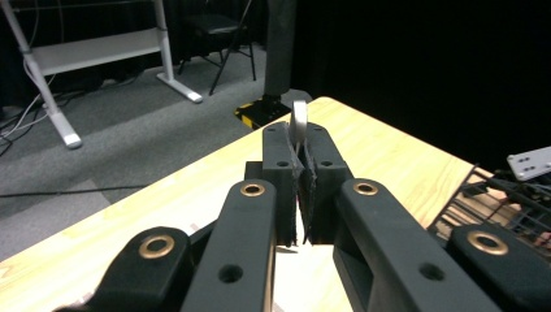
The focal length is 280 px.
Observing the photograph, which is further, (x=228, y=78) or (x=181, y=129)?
(x=228, y=78)

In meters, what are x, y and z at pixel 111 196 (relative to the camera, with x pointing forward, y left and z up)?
(1.294, 0.759, -0.188)

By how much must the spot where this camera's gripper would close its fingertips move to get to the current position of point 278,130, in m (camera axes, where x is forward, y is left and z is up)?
(0.004, 0.003, 0.005)

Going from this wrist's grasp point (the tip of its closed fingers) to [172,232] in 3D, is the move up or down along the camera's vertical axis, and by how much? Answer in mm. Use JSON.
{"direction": "down", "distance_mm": 21}

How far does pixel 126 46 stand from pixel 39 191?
1.024m

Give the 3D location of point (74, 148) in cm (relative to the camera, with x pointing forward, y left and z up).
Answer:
(150.8, 108.3, 4.0)

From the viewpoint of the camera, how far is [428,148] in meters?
0.631

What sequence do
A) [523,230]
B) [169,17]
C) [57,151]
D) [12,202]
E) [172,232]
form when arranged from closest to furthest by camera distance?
1. [172,232]
2. [523,230]
3. [12,202]
4. [57,151]
5. [169,17]

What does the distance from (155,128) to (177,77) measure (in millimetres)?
714

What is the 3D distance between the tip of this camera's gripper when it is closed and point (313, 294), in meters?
0.312

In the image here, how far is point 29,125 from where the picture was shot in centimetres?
162.8

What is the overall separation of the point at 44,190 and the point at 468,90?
1827mm

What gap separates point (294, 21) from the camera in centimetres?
150.7

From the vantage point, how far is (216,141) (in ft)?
5.447

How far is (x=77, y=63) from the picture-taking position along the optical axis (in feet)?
5.388

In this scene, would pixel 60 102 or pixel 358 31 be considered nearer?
pixel 358 31

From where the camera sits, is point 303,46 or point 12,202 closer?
point 12,202

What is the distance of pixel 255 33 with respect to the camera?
2.784 metres

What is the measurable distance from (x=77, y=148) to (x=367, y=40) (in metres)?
1.575

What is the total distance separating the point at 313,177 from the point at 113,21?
226.0cm

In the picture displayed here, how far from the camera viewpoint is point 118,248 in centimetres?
38.2

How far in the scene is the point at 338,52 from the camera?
140.7cm

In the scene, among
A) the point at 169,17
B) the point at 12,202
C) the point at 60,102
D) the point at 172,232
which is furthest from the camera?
the point at 169,17

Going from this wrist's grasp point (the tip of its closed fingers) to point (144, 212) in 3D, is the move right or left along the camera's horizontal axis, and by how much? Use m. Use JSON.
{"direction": "left", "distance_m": 0.205}

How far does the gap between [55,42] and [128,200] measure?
5.943 feet

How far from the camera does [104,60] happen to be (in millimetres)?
1745

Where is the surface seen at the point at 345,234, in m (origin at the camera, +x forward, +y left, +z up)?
(0.081, -0.020, -0.023)
